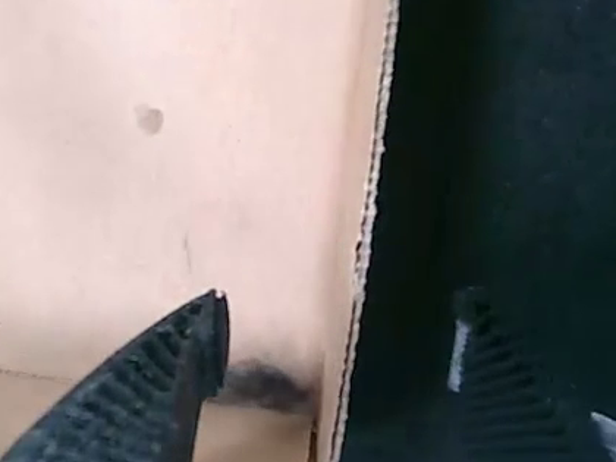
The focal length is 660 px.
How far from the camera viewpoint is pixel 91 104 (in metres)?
0.16

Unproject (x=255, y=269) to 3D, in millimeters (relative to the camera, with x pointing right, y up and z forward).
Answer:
(-13, -9, 163)

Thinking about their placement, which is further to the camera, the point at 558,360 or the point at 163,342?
the point at 558,360

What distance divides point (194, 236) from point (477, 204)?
0.225 ft

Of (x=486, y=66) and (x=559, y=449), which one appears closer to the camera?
(x=559, y=449)

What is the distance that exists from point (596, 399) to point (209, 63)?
0.12 m

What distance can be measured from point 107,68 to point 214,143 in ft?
0.11

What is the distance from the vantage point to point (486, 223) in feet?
0.52

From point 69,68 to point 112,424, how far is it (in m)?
0.10

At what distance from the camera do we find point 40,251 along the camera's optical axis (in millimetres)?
166

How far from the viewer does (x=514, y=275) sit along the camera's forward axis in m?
0.16

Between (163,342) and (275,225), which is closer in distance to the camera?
(163,342)

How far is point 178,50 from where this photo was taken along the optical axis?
0.16 metres

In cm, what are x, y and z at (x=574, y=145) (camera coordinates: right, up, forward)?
(6.1, 2.0, 15.7)

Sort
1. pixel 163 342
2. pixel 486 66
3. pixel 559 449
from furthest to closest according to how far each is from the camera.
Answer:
pixel 486 66, pixel 163 342, pixel 559 449

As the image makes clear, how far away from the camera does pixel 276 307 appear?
16.3cm

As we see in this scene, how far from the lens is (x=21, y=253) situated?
16.6cm

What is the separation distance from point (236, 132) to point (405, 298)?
0.06 metres

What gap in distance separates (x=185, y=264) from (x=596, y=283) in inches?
3.83

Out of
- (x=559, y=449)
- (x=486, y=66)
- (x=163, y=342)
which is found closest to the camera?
(x=559, y=449)

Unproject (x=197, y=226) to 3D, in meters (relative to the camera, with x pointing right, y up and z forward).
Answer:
(-0.027, 0.001, 0.163)

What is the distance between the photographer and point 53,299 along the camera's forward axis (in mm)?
166

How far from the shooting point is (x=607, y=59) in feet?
0.51
